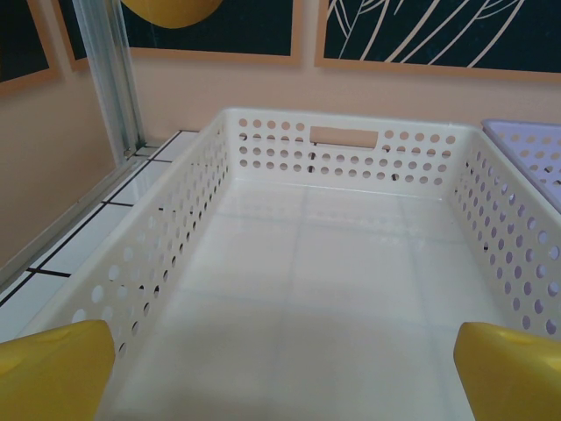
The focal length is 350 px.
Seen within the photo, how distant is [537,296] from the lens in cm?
21.1

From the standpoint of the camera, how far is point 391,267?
0.281 m

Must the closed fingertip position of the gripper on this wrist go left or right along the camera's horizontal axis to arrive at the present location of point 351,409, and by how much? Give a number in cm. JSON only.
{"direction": "right", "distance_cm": 3.9}

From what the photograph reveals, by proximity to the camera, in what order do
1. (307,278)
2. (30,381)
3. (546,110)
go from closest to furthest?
(30,381) < (307,278) < (546,110)

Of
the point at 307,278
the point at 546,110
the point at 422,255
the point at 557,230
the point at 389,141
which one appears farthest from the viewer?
the point at 546,110

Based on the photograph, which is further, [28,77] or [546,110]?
[546,110]

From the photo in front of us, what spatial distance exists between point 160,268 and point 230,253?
7.0 cm

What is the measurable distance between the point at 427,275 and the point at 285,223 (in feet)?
0.426

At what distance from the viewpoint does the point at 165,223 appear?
237 millimetres

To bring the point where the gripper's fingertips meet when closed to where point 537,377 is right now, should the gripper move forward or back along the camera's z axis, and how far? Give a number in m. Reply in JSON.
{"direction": "back", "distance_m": 0.027}

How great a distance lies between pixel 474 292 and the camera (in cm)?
25.9

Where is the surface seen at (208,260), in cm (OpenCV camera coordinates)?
(-5.7, 3.9, 28.2)

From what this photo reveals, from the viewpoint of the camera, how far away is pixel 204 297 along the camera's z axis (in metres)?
0.251

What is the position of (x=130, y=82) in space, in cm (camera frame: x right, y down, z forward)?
(-20.6, -18.0, 47.6)

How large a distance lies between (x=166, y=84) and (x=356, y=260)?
36.4 cm

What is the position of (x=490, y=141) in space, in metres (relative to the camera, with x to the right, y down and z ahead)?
(0.186, -0.062, 0.302)

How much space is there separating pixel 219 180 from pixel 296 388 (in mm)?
213

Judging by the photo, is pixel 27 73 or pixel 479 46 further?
pixel 479 46

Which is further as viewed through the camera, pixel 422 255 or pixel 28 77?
pixel 28 77

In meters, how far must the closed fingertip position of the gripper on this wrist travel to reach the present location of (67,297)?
0.107

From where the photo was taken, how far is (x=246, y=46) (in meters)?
0.437

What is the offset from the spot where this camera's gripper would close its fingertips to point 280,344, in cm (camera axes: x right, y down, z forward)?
(0.0, 5.0, 12.7)

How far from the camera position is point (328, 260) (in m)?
0.286

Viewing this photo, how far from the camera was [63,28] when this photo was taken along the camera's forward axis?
39.0cm

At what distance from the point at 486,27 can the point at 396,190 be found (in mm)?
217

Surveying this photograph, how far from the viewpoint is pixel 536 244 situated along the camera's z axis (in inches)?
8.61

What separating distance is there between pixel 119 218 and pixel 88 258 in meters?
0.173
